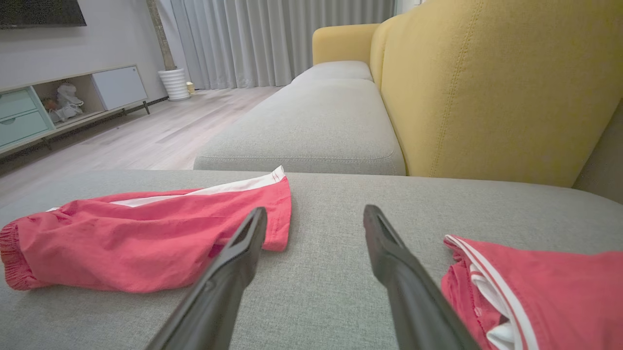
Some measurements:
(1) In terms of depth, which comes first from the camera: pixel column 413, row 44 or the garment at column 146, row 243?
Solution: It's the garment at column 146, row 243.
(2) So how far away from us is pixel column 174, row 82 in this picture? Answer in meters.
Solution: The camera is 3.050 meters from pixel column 174, row 82.
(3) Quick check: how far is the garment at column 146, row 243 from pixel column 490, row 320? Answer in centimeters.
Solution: Just about 30.4 centimeters.
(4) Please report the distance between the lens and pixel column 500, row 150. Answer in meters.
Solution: 0.433 meters from the camera.
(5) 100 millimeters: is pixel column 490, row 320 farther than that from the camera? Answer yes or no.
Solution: Yes
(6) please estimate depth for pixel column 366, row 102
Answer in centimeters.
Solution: Close to 89.4 centimeters.
